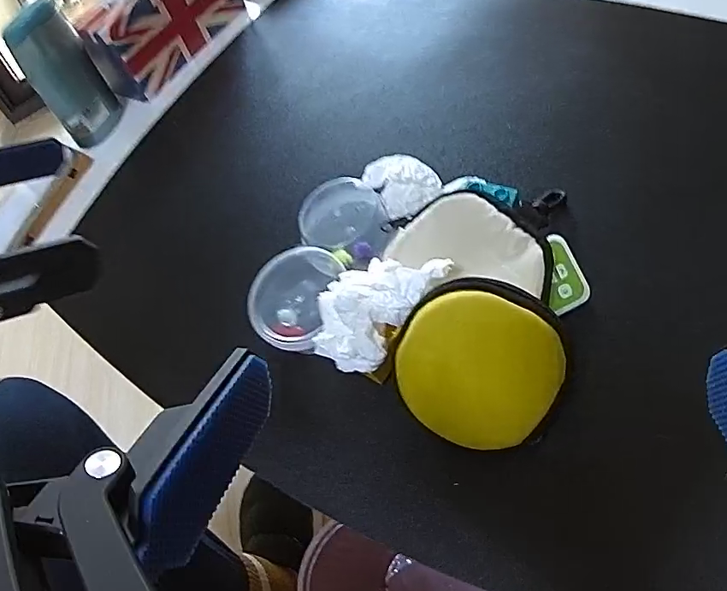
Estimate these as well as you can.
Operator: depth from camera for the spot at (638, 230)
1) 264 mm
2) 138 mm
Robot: 1)
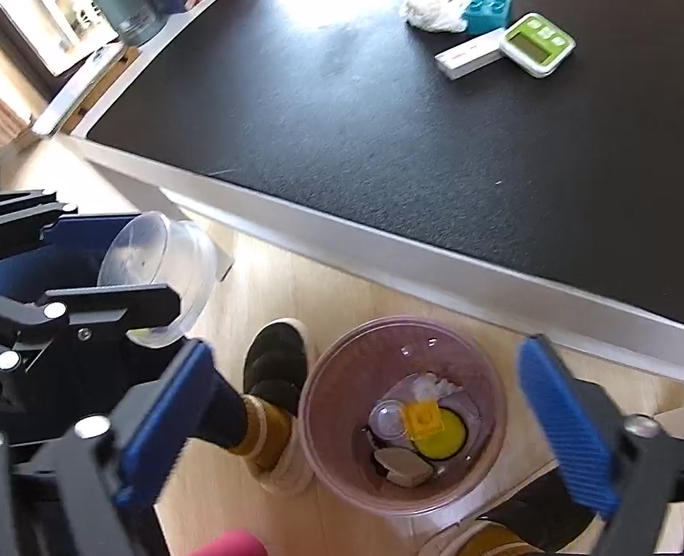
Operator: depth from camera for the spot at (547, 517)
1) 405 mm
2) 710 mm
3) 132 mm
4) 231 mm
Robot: 1)
